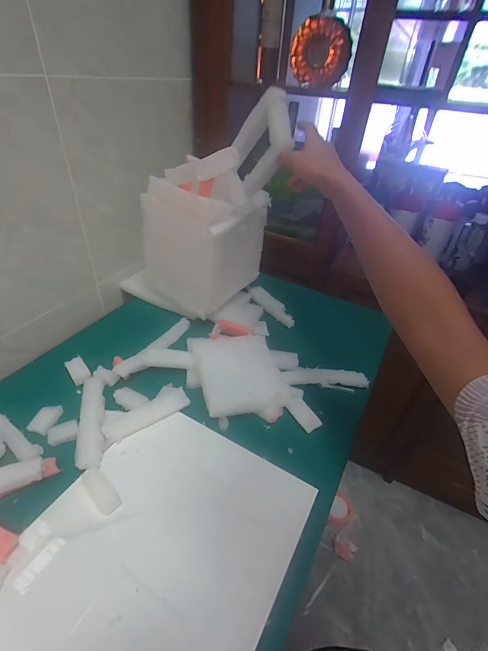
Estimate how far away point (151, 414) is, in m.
0.535
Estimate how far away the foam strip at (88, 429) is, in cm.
52.6
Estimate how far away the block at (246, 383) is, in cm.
61.1
